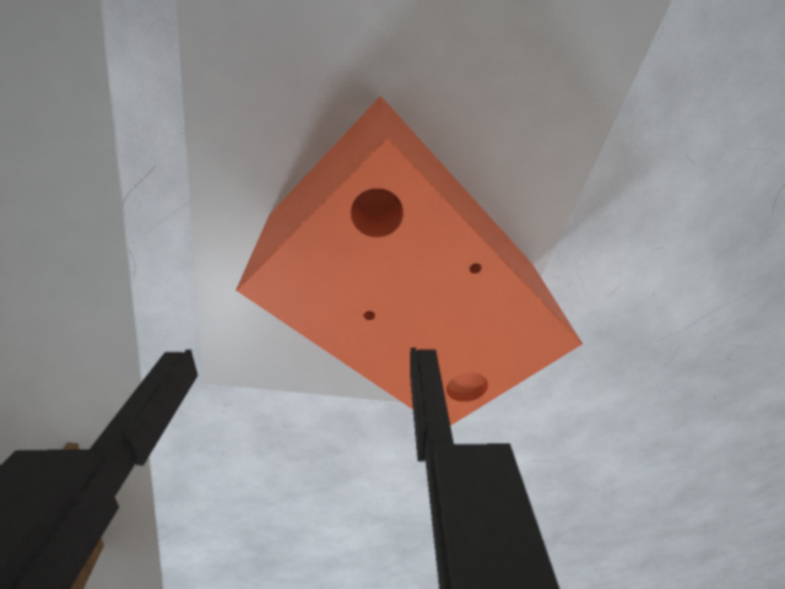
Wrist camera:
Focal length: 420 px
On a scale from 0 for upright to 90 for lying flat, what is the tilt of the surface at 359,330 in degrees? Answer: 90
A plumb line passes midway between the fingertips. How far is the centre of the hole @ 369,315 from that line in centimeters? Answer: 2.7
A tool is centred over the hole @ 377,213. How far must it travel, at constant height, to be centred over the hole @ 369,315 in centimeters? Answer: 4.7
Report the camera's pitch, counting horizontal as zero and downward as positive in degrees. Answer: 55
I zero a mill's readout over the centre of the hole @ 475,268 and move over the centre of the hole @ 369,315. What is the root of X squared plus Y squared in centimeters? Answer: 4.8
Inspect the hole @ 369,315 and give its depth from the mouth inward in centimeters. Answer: 0.5
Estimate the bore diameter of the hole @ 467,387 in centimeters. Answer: 2.1
